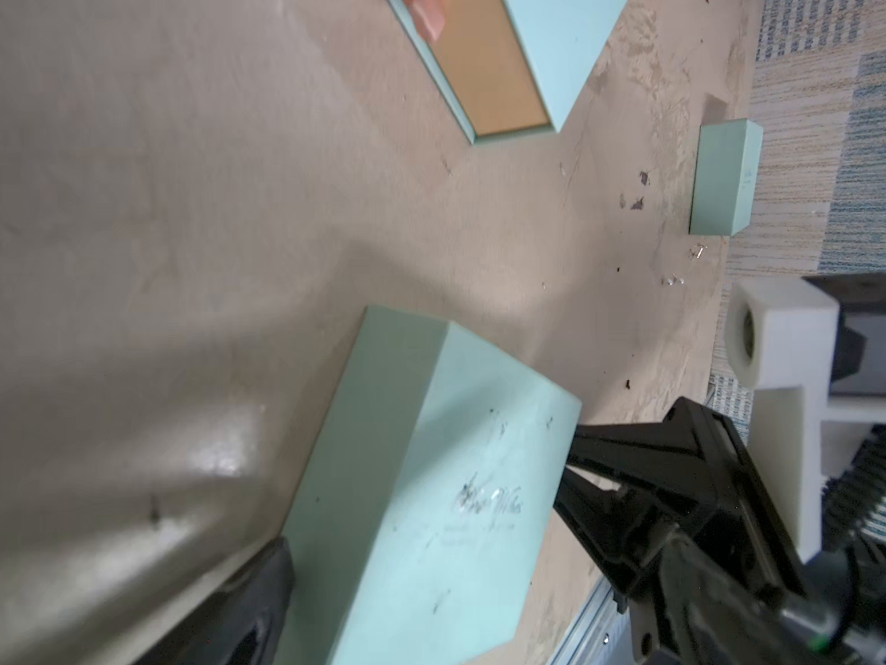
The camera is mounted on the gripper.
- how far forward along the gripper's pointing direction is the earrings seen at 672,279 relative to the finger tips
(Unit: inches) Answer in JSON.
- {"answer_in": 10.0}
- The gripper should point straight at the matching mint-green box seen at 722,179. How far must it move in each in-plane direction (inches)? Answer in JSON. Positive means right and up.
- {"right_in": 8.1, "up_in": 2.0}
- In this picture, the earrings seen at 672,279 are left of the gripper or right? Answer in JSON.
- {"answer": "right"}
- In the direction the fingers point, how far is the matching mint-green box seen at 722,179 ahead of the jaws (inches)? Answer in JSON.
- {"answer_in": 11.1}
